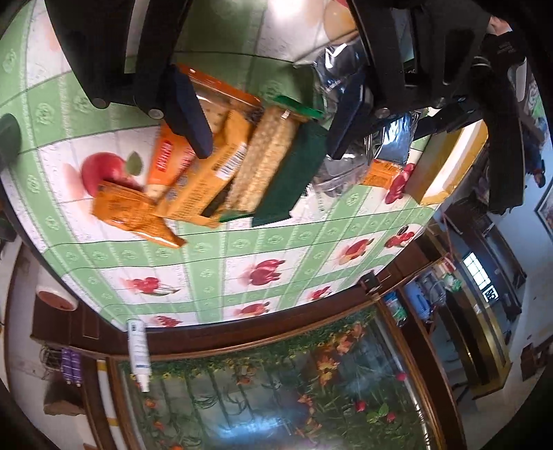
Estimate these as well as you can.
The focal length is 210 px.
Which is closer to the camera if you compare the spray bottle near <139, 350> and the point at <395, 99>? point at <395, 99>
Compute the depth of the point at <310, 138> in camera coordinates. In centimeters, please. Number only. 14.6
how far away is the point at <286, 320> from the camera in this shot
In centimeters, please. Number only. 112.2
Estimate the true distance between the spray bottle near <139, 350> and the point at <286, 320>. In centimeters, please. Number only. 94.6
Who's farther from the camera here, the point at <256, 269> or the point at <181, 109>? point at <256, 269>
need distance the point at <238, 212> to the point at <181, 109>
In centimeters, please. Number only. 10.8
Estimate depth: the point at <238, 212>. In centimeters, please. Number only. 17.0
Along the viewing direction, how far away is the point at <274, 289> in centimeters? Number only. 43.4
